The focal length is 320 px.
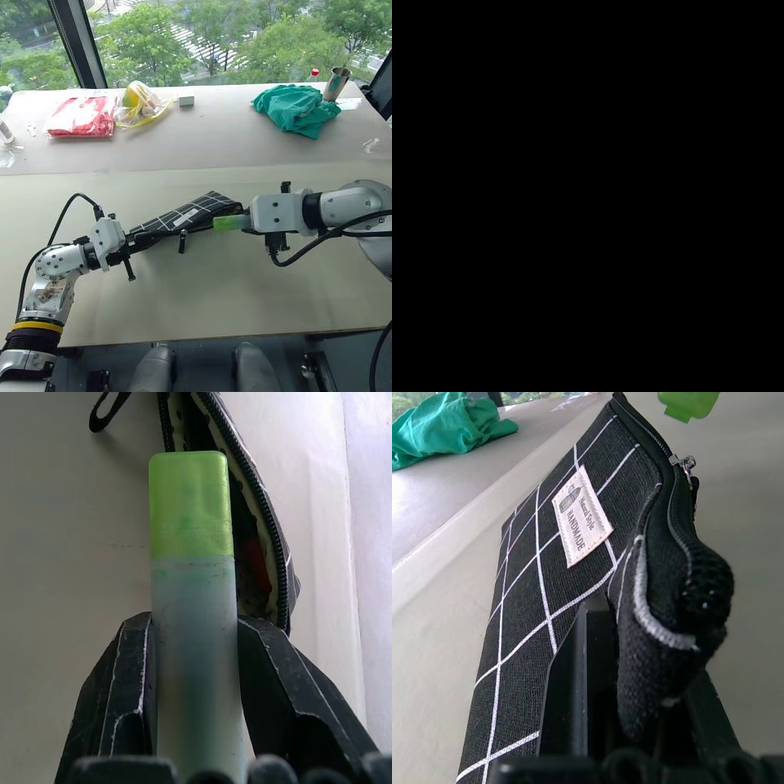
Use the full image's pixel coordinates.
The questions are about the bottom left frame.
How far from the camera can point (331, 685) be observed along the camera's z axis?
66mm

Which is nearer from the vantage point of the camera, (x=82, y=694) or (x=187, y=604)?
(x=82, y=694)

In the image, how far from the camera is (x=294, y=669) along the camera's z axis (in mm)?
68

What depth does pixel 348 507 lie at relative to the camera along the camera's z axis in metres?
0.294

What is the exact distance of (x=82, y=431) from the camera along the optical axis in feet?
0.561

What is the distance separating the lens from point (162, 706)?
3.31 inches

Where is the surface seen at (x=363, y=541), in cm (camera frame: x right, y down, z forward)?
(14.7, -4.1, 29.7)

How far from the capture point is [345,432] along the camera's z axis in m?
0.309

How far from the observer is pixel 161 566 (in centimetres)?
8.9

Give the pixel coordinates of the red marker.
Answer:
(260, 572)

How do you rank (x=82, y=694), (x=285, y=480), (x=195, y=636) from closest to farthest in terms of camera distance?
1. (x=82, y=694)
2. (x=195, y=636)
3. (x=285, y=480)

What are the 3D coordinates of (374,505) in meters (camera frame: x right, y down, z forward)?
(0.168, -0.078, 0.317)

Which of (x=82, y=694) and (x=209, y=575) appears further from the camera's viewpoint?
(x=209, y=575)

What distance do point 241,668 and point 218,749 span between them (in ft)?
0.070

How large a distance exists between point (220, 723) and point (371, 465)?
332 mm

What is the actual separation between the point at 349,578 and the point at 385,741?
0.442 feet

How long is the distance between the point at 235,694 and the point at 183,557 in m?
0.039

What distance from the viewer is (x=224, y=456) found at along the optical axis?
96mm
